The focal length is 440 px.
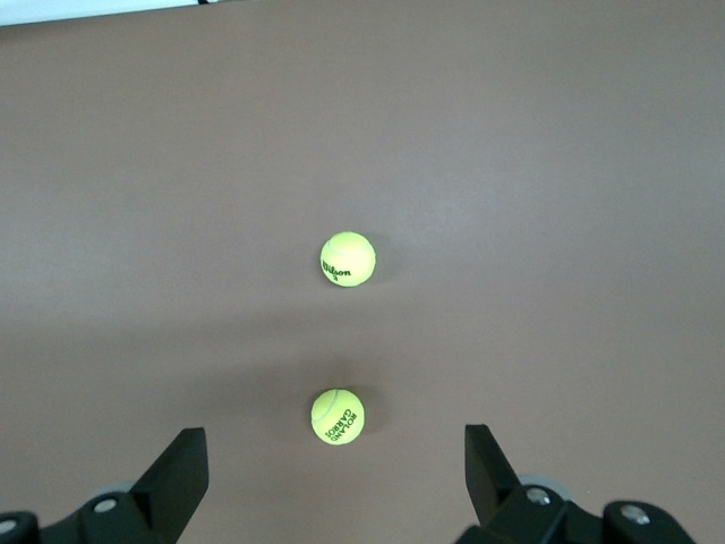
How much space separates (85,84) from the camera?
57.6 cm

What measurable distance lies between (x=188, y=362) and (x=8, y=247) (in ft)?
0.944

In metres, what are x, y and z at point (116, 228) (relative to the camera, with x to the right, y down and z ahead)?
(-0.333, -0.061, 0.583)

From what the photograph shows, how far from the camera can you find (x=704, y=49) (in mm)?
563

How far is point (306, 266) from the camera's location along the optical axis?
583 mm

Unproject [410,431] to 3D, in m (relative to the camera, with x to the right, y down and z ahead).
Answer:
(0.062, 0.212, 0.590)

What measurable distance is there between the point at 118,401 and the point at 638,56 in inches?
32.69

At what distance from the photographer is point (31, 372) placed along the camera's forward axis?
59.3 centimetres

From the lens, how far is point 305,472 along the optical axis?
0.595 meters

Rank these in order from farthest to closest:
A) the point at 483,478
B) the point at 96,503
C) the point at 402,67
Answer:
the point at 402,67 → the point at 483,478 → the point at 96,503

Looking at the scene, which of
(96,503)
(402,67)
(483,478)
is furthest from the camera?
(402,67)

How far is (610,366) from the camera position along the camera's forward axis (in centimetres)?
58.3

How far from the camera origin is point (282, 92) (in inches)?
22.57

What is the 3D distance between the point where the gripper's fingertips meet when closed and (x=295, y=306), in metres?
0.430

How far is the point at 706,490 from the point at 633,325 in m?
0.246

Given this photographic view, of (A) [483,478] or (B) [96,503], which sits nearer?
(B) [96,503]

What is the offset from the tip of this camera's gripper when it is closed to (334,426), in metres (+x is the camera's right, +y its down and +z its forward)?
(-0.026, 0.124, 0.362)

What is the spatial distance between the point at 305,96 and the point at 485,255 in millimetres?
315

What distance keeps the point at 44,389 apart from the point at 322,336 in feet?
1.274

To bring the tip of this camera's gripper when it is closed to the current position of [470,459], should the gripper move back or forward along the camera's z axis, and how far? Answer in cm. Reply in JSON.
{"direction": "back", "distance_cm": 2.0}

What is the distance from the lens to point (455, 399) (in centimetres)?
58.7

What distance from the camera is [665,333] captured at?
58.0 centimetres

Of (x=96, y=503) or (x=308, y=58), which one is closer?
(x=96, y=503)

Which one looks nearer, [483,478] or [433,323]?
[483,478]

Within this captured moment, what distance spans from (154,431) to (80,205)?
0.320 metres

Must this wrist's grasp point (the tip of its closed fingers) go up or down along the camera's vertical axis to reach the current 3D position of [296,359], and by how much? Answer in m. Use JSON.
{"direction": "down", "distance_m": 0.056}

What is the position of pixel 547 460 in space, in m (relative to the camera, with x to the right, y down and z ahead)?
(0.247, 0.253, 0.589)
